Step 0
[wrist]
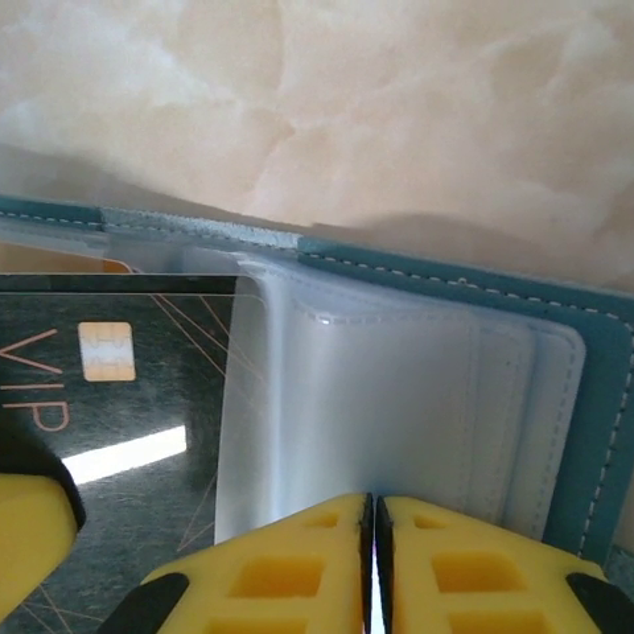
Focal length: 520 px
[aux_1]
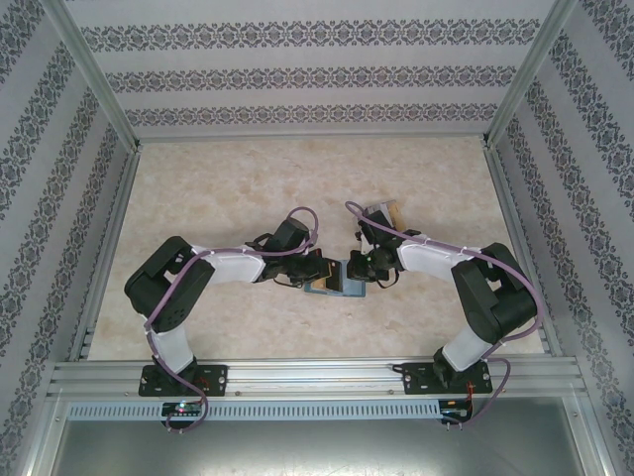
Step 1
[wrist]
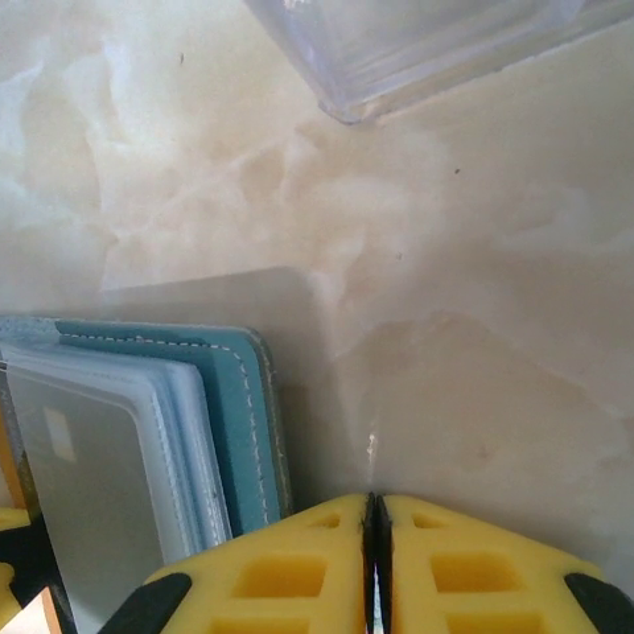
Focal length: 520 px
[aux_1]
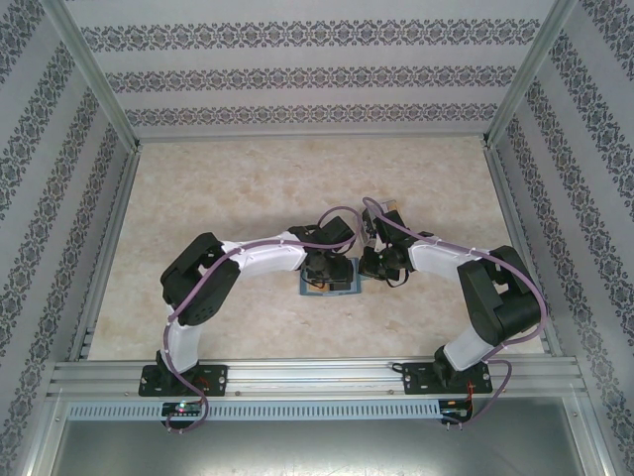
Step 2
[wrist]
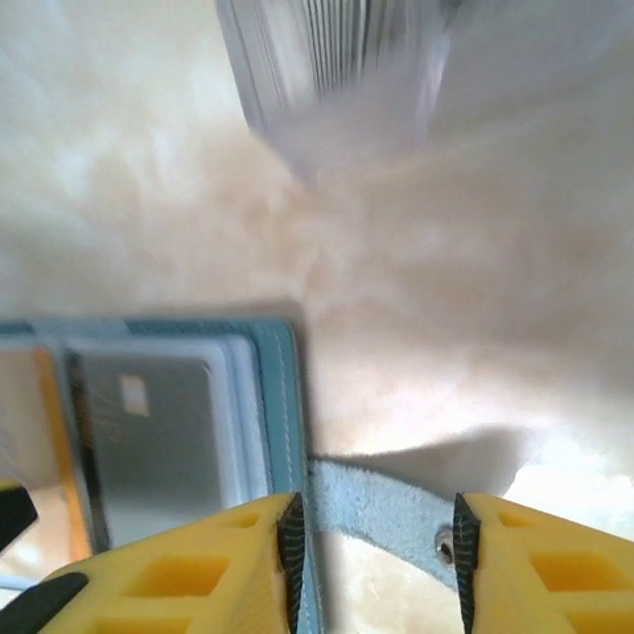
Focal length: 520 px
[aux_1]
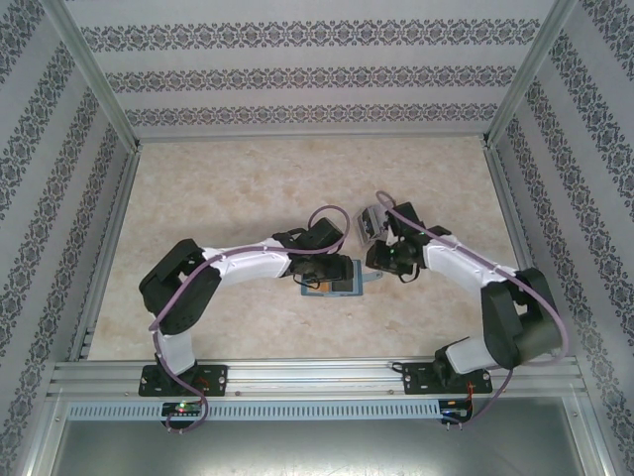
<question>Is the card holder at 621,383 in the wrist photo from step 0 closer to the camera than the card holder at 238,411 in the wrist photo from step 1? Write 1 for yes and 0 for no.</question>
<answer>1</answer>
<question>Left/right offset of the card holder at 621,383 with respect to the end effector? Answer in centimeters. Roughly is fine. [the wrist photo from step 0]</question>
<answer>right: 3 centimetres</answer>
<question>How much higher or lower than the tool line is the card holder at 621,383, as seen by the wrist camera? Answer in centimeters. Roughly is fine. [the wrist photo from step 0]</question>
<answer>up: 3 centimetres</answer>
